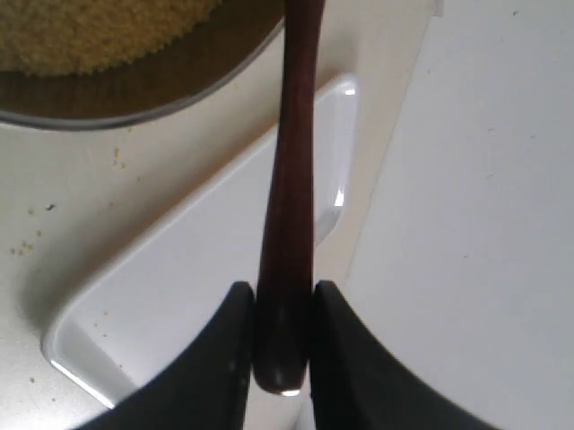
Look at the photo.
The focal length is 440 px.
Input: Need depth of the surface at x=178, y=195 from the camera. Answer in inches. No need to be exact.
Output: 10in
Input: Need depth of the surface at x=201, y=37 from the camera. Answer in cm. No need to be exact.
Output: 13cm
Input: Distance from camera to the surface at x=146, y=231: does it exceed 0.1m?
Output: yes
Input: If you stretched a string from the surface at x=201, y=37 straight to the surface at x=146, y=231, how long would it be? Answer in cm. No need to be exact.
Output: 13cm
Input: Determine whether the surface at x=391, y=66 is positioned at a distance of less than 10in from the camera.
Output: no
